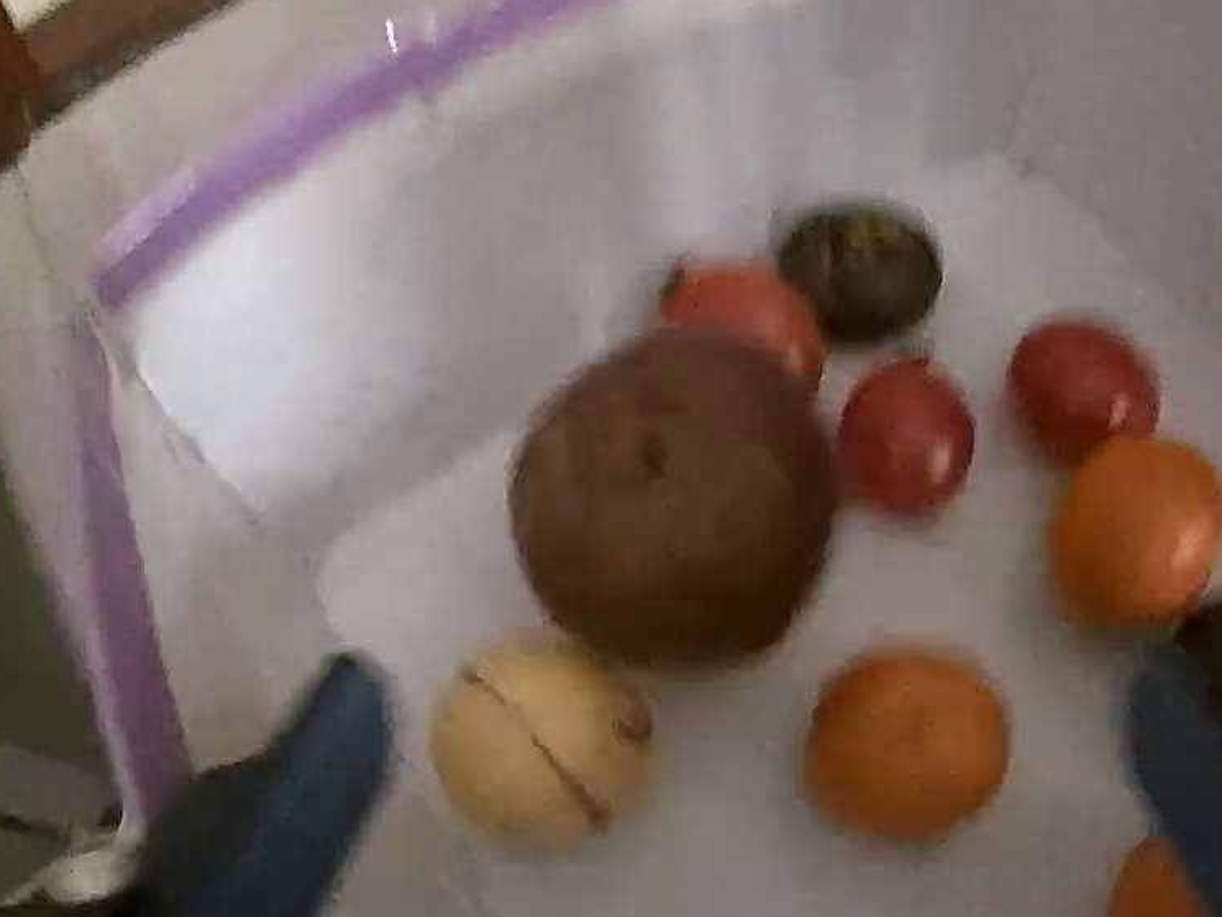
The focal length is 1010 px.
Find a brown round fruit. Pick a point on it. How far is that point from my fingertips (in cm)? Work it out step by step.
Where the fingertips would meet: pixel (760, 657), depth ~ 13.1 cm
Brown round fruit: pixel (670, 479), depth ~ 15.8 cm
Ahead = object depth - fingertip depth = 15.8 - 13.1 = 2.7 cm
Right of the fingertips ~ -1.4 cm
Down from the fingertips ~ -2.1 cm
Distance = sqrt(ahead**2 + right**2 + down**2) = sqrt(2.7**2 + (-1.4)**2 + (-2.1)**2) = 3.7 cm
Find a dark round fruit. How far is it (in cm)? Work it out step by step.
Position in the image: (861, 266)
Edges: (819, 207), (910, 327)
Apparent size = sqrt((910 - 819)**2 + (327 - 207)**2) = 151 px
Physical size ~ 3.8 cm
Distance from the camera = focal length * physical size / apparent size = 1010 * 3.8 / 151 = 25.4 cm
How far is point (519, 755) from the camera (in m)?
0.171
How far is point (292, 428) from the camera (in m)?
0.187
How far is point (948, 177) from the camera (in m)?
0.284
